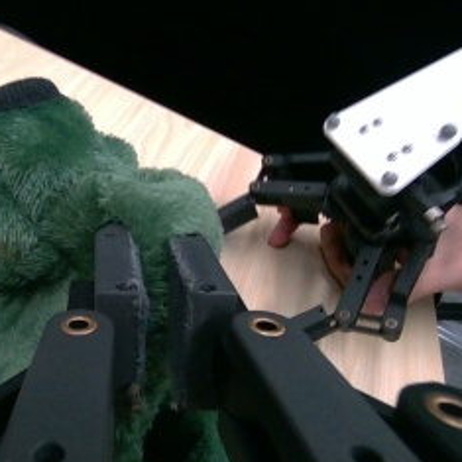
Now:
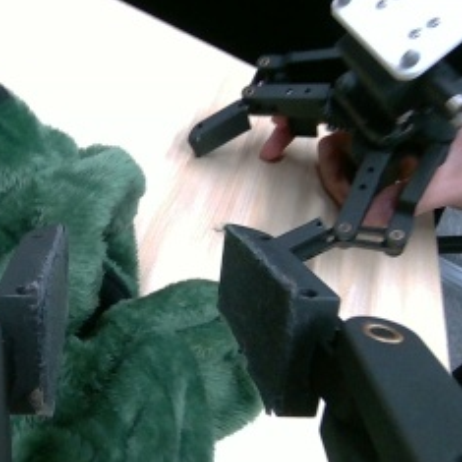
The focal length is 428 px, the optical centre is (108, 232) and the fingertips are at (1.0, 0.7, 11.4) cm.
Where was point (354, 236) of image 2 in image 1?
[354, 322]
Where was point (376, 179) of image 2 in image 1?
[371, 271]
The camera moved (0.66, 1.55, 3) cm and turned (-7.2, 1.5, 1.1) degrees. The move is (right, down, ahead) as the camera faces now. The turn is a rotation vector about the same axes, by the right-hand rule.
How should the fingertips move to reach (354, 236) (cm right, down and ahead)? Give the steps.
In image 1: (354, 322)
Lens distortion: small
Corrected for the turn = (354, 322) rotated by (7.2, -1.5, -1.1) degrees = (336, 262)
Parallax in y = 262 - 236 = 26 px
Pixels from centre = 262 - 232 = 30 px
Depth = (focal length * move down - pixels from centre * move ahead) / parallax = (428 * 1.55 - 30 * 3) / 26 = (663.4 - 90) / 26 = 573.4 / 26 = 22.1 cm
Right of the camera ≈ 12.9 cm
Down from the camera ≈ 0.2 cm
From the fingertips = (right, down, depth) - fingertips = (12.9, 0.2, 22.1) - (1.0, 0.7, 11.4) = (11.9, -0.5, 10.7) cm
Is that point where the fingertips would close? no
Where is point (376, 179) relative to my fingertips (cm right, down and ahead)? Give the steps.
In image 1: (371, 271)
Lens distortion: small
Corrected for the turn = (371, 271) rotated by (7.2, -1.5, -1.1) degrees = (355, 212)
Parallax in y = 212 - 179 = 33 px
Pixels from centre = 212 - 232 = -20 px
Depth = (focal length * move down - pixels from centre * move ahead) / parallax = (428 * 1.55 - (-20) * 3) / 33 = (663.4 - (-60)) / 33 = 723.4 / 33 = 21.9 cm
Right of the camera = (x - centre x) * depth / focal length = (376 - 108) * 21.9 / 428 = 13.7 cm
Down from the camera = (y - centre y) * depth / focal length = (179 - 232) * 21.9 / 428 = -2.7 cm
From the fingertips = (right, down, depth) - fingertips = (13.7, -2.7, 21.9) - (1.0, 0.7, 11.4) = (12.7, -3.4, 10.5) cm
Is that point where the fingertips would close? no
